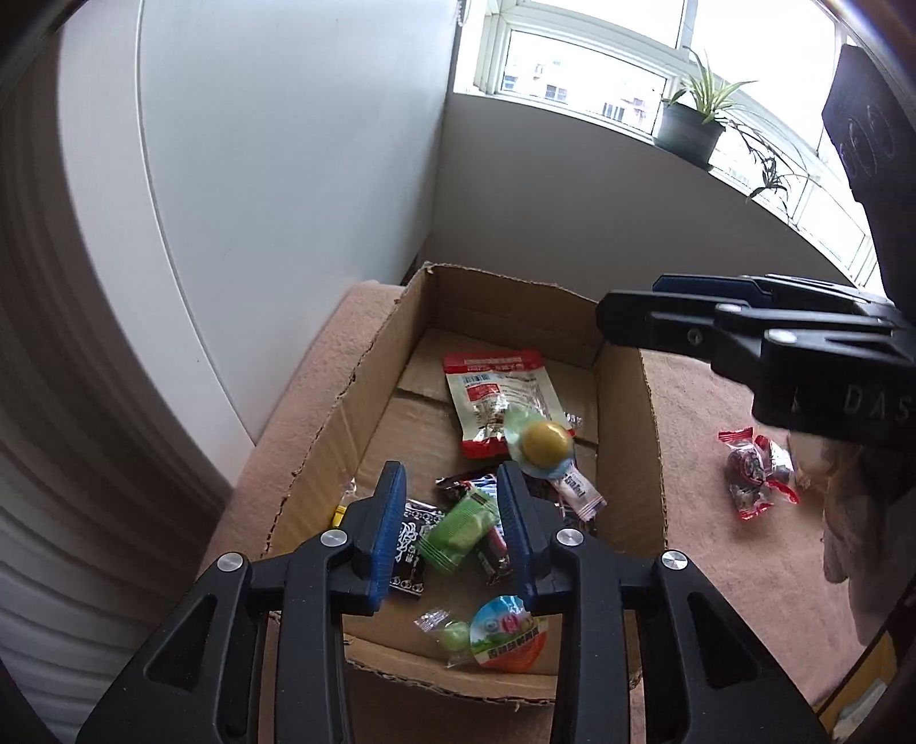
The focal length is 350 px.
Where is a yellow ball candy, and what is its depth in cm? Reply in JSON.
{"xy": [545, 443], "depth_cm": 17.9}
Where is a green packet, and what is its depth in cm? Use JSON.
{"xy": [462, 528], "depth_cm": 15.2}
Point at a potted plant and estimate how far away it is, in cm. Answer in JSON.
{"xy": [688, 133], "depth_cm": 43.5}
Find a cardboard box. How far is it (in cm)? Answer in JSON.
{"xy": [395, 411], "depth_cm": 23.3}
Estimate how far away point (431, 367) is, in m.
0.26
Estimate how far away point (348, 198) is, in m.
0.28
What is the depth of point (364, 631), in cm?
13.7
